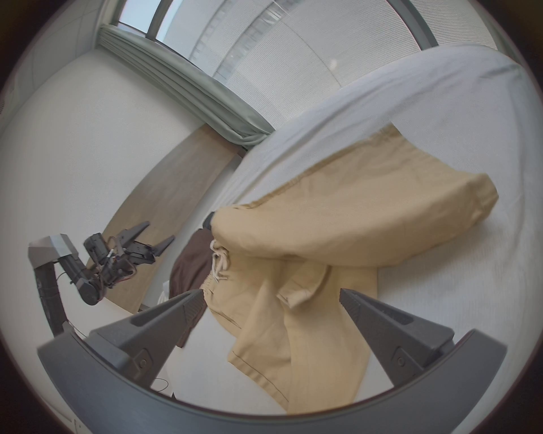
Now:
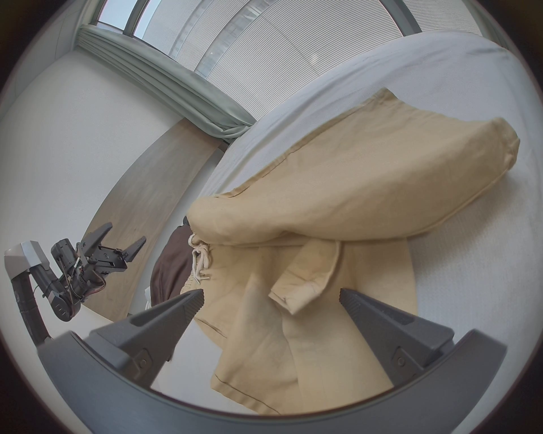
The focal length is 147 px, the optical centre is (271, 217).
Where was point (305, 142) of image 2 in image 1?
[316, 169]
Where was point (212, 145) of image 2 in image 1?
[231, 151]
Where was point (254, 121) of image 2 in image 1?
[273, 130]
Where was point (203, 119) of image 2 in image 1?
[224, 125]
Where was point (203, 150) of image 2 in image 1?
[222, 155]
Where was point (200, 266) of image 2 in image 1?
[219, 268]
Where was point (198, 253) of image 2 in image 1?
[218, 257]
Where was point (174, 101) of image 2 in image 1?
[196, 106]
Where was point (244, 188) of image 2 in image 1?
[261, 202]
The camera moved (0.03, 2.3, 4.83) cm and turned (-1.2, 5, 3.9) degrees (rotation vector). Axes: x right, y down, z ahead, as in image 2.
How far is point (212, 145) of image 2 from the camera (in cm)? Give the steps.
Same point in image 1: (231, 151)
Lens distortion: too large to triangulate
Estimated depth ≈ 107.3 cm
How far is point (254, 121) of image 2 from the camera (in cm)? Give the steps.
Same point in image 1: (273, 130)
Lens distortion: too large to triangulate
Estimated depth ≈ 104.3 cm
